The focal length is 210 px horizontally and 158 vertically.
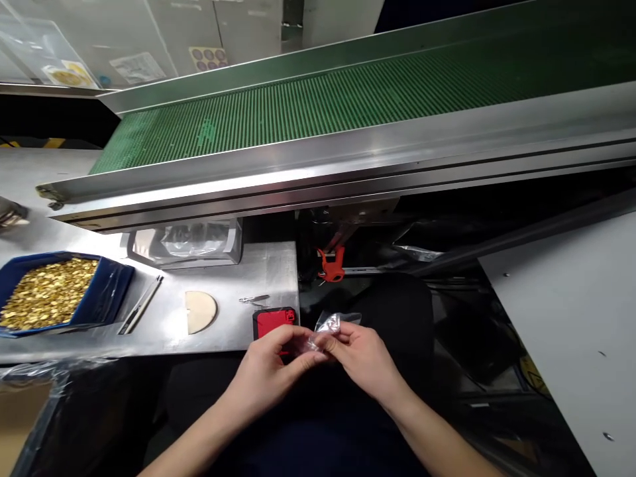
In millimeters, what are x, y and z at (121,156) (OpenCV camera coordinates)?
(-339, -188, 335)

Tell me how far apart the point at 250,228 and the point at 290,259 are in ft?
0.58

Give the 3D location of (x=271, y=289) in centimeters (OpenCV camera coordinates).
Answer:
(-10.0, 14.3, 43.8)

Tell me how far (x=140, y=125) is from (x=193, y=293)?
44.7 cm

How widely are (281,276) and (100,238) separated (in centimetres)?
44.0

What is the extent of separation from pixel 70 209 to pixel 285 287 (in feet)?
1.27

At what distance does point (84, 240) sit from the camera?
441 millimetres

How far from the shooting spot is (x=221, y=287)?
1.400ft

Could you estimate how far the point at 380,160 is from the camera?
253 millimetres

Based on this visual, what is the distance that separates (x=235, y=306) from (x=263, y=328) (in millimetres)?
86

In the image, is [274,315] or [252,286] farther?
[252,286]

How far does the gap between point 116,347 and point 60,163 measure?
25.99 inches

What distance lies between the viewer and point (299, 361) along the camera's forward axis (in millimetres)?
267

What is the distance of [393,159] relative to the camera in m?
0.25

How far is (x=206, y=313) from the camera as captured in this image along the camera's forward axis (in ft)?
1.26

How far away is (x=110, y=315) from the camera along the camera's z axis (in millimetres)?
358

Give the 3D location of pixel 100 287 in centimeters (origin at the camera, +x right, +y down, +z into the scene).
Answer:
(-38.1, 11.4, 33.8)

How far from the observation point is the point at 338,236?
1.562 ft

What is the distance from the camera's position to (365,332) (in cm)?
29.7
